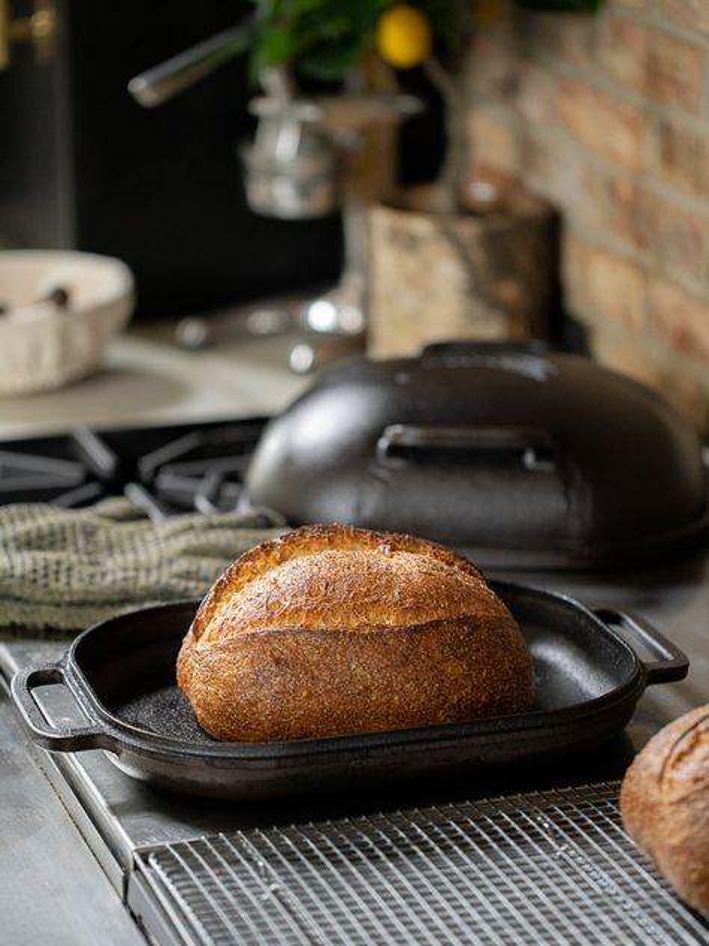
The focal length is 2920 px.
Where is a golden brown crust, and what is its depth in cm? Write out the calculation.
Location: (349, 639)
Edge pixels: (181, 648), (519, 633)
Size in the image = √((519 - 181)² + (648 - 633)²) = 338 px
True size ≈ 19.8 cm
Depth = focal length × true size / size in the image = 2920 × 19.8 / 338 = 171.1 cm
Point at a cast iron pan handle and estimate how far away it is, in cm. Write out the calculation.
Location: (468, 442)
Edge pixels: (380, 437), (554, 448)
Size in the image = √((554 - 380)² + (448 - 437)²) = 174 px
True size ≈ 12.2 cm
Depth = focal length × true size / size in the image = 2920 × 12.2 / 174 = 204.7 cm
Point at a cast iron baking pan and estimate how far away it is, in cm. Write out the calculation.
Location: (216, 768)
Edge pixels: (24, 720), (682, 672)
Size in the image = √((682 - 24)² + (720 - 672)²) = 660 px
True size ≈ 38.7 cm
Depth = focal length × true size / size in the image = 2920 × 38.7 / 660 = 171.2 cm
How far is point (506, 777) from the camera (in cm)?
173.1
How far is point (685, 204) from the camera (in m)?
2.477
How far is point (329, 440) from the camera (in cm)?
209.9
